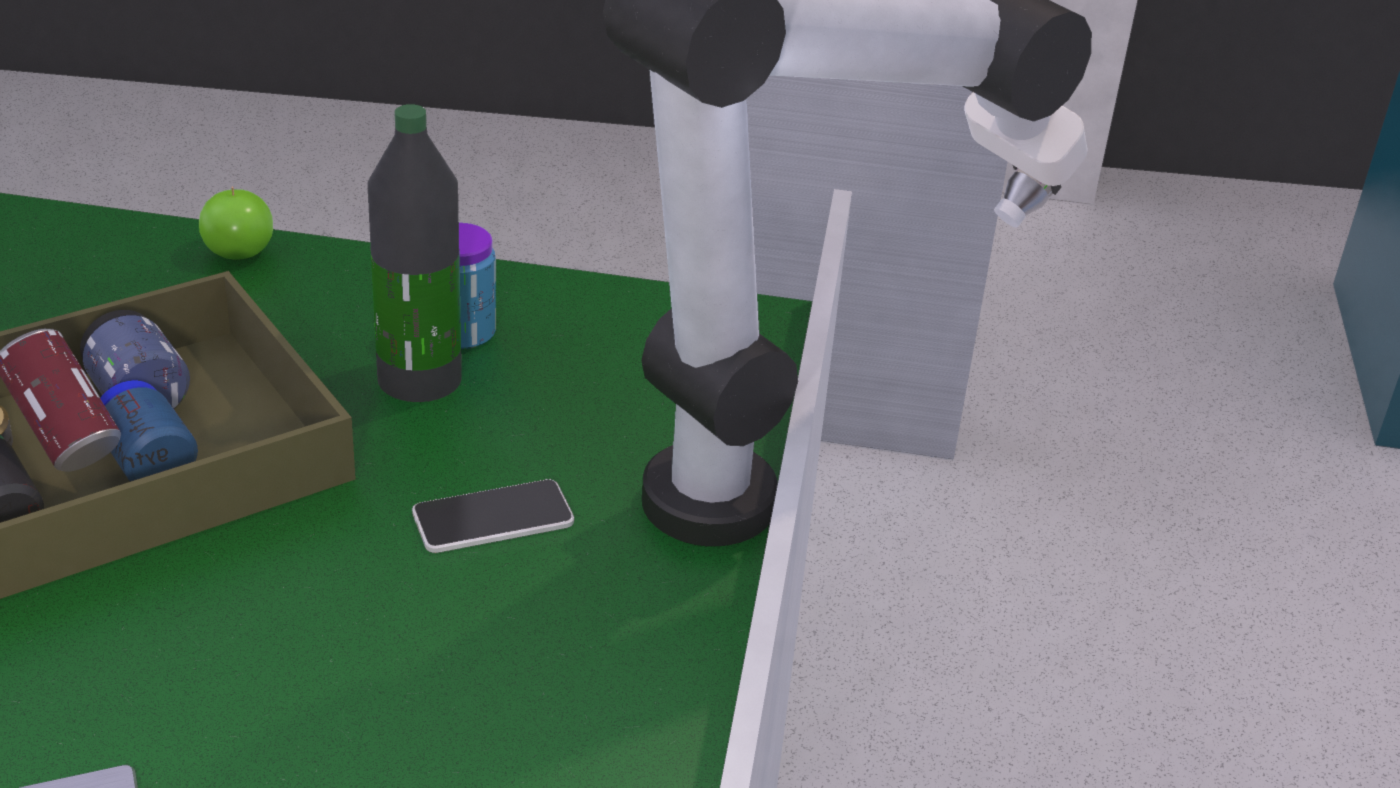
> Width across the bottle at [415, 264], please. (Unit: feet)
0.3 ft.
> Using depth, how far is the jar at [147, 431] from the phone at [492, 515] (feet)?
1.1 ft.
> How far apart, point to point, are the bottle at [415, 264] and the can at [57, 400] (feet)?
1.2 ft.
